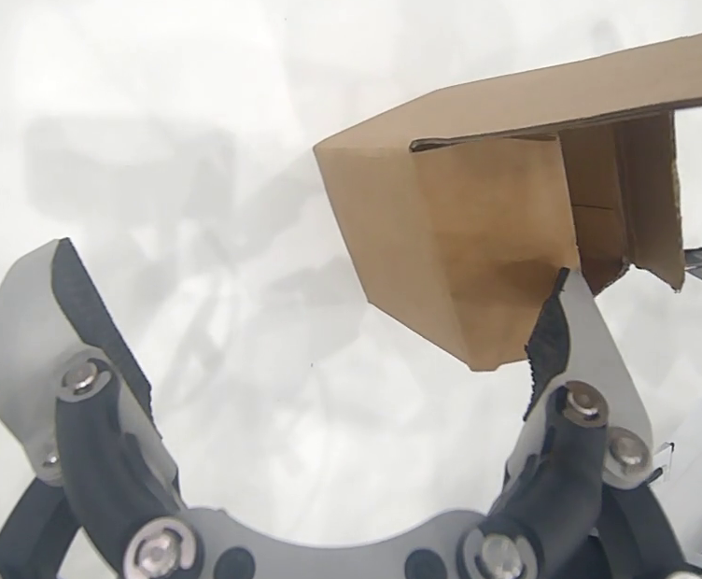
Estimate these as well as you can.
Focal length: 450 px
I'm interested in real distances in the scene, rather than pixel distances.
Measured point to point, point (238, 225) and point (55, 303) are 0.099 m apart.
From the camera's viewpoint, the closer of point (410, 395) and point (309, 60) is point (309, 60).
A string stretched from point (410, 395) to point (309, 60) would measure 0.173 m.
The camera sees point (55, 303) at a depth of 0.089 m.
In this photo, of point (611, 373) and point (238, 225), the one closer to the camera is point (611, 373).
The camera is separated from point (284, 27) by 0.169 m.
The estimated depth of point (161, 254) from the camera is 0.171 m.
